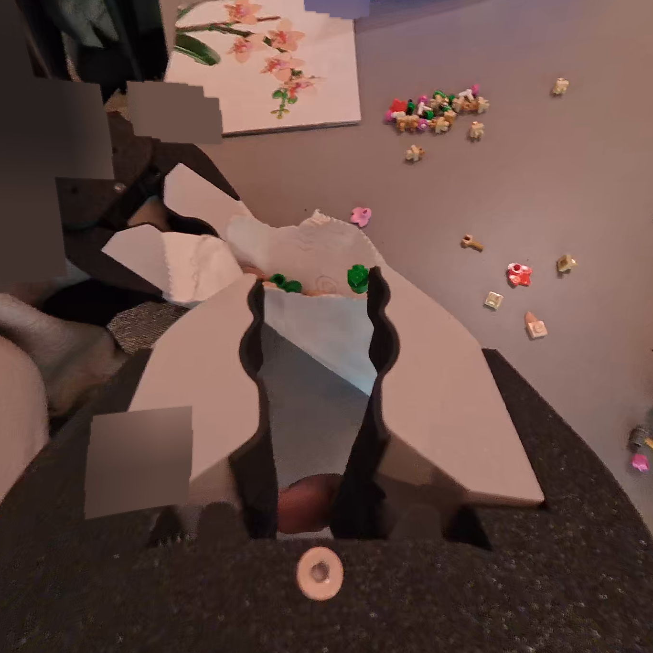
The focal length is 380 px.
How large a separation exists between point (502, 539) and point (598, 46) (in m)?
0.419

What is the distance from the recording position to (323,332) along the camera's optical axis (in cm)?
16.6

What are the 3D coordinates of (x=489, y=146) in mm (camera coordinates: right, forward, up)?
(121, 281, 134)

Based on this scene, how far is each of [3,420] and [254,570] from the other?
23.0 centimetres

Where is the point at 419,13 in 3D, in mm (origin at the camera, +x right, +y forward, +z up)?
(88, 353, 299)

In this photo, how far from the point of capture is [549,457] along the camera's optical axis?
0.070m

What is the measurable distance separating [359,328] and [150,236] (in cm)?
12.7

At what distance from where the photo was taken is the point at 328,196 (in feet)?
0.910

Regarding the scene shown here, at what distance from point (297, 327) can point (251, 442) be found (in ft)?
0.326

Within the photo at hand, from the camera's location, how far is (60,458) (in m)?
0.068

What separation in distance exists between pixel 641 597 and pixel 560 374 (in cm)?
18.2

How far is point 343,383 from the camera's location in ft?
0.728

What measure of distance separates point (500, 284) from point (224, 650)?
9.23 inches

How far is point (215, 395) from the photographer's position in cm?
8.0

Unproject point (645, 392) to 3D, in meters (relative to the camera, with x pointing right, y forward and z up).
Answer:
(0.167, 0.205, -0.034)

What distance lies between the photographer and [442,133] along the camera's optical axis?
29.0 cm

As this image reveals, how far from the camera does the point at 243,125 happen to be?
1.018 feet

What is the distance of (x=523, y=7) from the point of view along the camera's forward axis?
1.122ft
